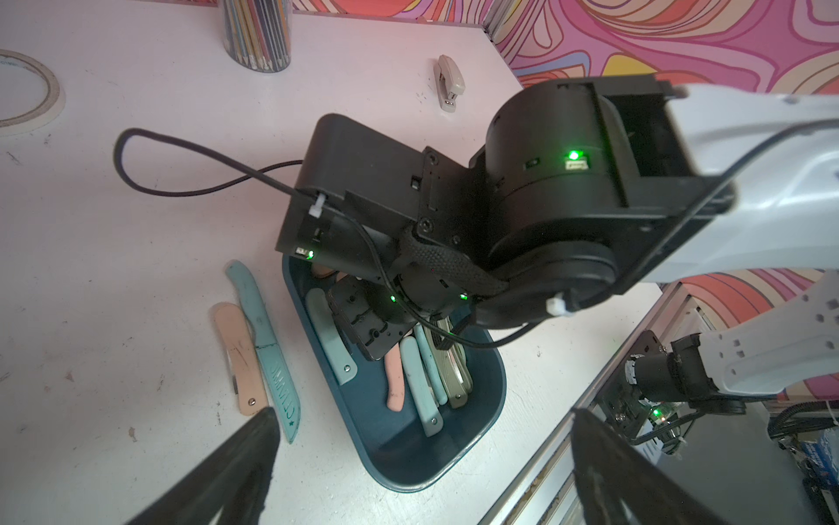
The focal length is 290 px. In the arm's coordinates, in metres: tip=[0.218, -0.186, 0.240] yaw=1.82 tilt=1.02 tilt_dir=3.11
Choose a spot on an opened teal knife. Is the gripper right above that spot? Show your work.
Opened teal knife: pixel (268, 355)
Going straight down, the gripper lands at: (323, 425)
Error right in the picture ~ -0.058 m
Error up in the picture ~ 0.054 m
Picture right, in the arm's axes = (cos(yaw), sin(yaw)) = (cos(1.82), sin(1.82)) = (-0.247, 0.969)
Picture up, in the arm's axes = (-sin(yaw), cos(yaw)) = (-0.969, -0.247)
Move = error right * picture right + error up * picture up = -0.058 * (-0.247, 0.969) + 0.054 * (-0.969, -0.247) = (-0.038, -0.070) m
New position = tip + move = (0.218, -0.186) + (-0.038, -0.070) = (0.180, -0.256) m
Length of the move = sqrt((-0.038)**2 + (-0.070)**2) = 0.080 m
Lined up (within 0.02 m)? 0.080 >= 0.02, so no
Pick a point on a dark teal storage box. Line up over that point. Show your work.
Dark teal storage box: pixel (408, 486)
Going straight down, the gripper lands at: (323, 425)
Error right in the picture ~ 0.056 m
Error up in the picture ~ -0.038 m
Picture right, in the arm's axes = (cos(yaw), sin(yaw)) = (cos(1.82), sin(1.82)) = (-0.247, 0.969)
Picture up, in the arm's axes = (-sin(yaw), cos(yaw)) = (-0.969, -0.247)
Move = error right * picture right + error up * picture up = 0.056 * (-0.247, 0.969) + (-0.038) * (-0.969, -0.247) = (0.023, 0.064) m
New position = tip + move = (0.218, -0.186) + (0.023, 0.064) = (0.241, -0.122) m
Length of the move = sqrt(0.023**2 + 0.064**2) = 0.068 m
Lined up to begin with (within 0.02 m)? 0.068 >= 0.02, so no
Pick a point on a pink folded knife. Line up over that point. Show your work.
Pink folded knife: pixel (240, 358)
Going straight down, the gripper lands at: (323, 425)
Error right in the picture ~ -0.080 m
Error up in the picture ~ 0.049 m
Picture right, in the arm's axes = (cos(yaw), sin(yaw)) = (cos(1.82), sin(1.82)) = (-0.247, 0.969)
Picture up, in the arm's axes = (-sin(yaw), cos(yaw)) = (-0.969, -0.247)
Move = error right * picture right + error up * picture up = -0.080 * (-0.247, 0.969) + 0.049 * (-0.969, -0.247) = (-0.028, -0.090) m
New position = tip + move = (0.218, -0.186) + (-0.028, -0.090) = (0.190, -0.276) m
Length of the move = sqrt((-0.028)**2 + (-0.090)**2) = 0.094 m
Lined up to begin with (within 0.02 m)? 0.094 >= 0.02, so no
